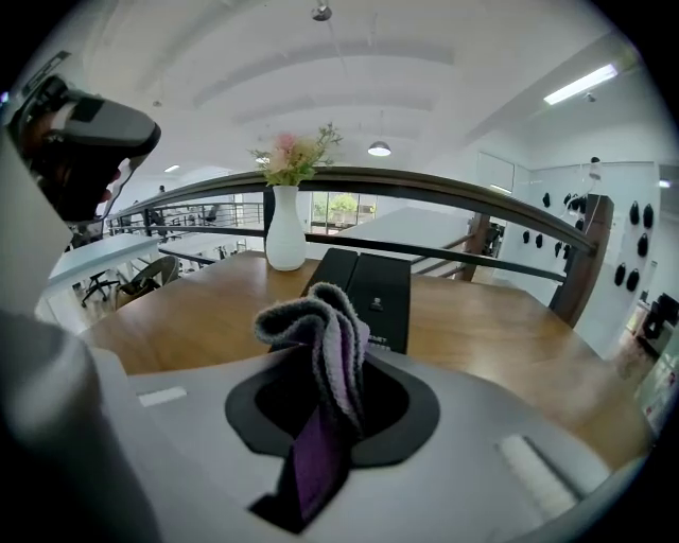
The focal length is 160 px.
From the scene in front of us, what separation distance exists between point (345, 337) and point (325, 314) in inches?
0.68

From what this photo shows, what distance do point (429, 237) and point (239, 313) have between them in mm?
2059

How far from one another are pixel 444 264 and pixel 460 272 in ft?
0.845

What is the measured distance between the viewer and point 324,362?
2.80 inches

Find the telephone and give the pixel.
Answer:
(371,283)

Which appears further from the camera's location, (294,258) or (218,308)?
(294,258)

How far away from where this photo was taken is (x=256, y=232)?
24.37 inches

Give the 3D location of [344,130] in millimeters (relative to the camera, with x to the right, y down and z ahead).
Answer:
(175, -3785, 3632)

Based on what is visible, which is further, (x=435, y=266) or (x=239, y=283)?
(x=435, y=266)

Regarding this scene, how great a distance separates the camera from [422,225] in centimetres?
181.0

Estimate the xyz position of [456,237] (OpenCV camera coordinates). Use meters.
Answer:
(1.460, -0.384, 1.696)

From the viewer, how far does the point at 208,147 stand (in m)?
3.249

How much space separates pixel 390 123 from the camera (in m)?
3.093

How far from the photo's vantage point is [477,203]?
0.415 metres

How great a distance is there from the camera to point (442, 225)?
174.6cm

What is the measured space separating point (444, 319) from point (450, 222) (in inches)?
79.46

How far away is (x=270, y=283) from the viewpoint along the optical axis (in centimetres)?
33.4

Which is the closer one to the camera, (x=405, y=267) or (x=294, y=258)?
(x=405, y=267)
